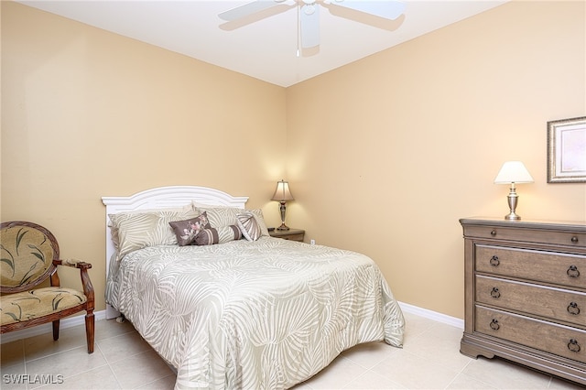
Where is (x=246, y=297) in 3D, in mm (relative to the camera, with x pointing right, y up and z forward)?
(-247, -549, 1662)

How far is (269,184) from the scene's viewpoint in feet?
14.4

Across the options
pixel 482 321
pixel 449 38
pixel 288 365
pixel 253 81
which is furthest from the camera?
pixel 253 81

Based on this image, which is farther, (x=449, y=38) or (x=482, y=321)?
(x=449, y=38)

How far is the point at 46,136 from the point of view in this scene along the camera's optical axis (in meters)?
2.68

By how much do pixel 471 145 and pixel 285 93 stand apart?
2690 mm

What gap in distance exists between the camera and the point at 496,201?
102 inches

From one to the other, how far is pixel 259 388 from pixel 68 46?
321 cm

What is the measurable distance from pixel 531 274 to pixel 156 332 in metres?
2.45

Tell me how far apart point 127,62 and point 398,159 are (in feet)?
9.61

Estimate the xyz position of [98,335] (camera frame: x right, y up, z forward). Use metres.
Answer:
(-1.63, -1.17, 2.60)

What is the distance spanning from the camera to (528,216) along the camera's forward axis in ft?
7.97

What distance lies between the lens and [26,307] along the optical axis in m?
2.03

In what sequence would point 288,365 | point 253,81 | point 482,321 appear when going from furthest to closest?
1. point 253,81
2. point 482,321
3. point 288,365

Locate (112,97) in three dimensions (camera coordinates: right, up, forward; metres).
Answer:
(-1.76, 0.95, 3.04)

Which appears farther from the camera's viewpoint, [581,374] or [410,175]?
[410,175]

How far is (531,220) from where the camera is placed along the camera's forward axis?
227 centimetres

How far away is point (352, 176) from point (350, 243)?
2.63 ft

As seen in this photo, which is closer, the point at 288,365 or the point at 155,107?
the point at 288,365

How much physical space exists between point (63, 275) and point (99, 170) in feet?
3.23

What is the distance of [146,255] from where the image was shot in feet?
8.11

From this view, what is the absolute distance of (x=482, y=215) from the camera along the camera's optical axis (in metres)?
2.66

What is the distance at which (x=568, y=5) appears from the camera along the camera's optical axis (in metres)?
2.27
